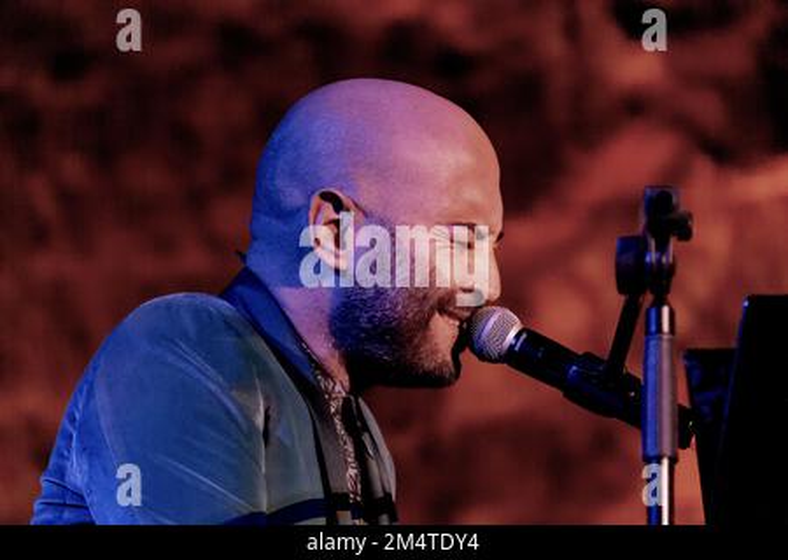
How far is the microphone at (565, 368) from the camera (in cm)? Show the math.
Edge pixels: (467, 321), (692, 428)
Real size parallel to the image plane ~ 18.3 cm
Size in pixels = sqrt((692 - 467)**2 + (428 - 321)**2) = 249 px
Focal length ~ 4670 px
Distance = focal length * real size / size in pixels = 4670 * 18.3 / 249 = 343.2 cm
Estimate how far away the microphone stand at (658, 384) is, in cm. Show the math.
Edge pixels: (669, 186), (648, 524)
Real size parallel to the image plane ~ 23.9 cm
Size in pixels = sqrt((669 - 648)**2 + (524 - 186)**2) = 339 px
Distance = focal length * real size / size in pixels = 4670 * 23.9 / 339 = 329.2 cm
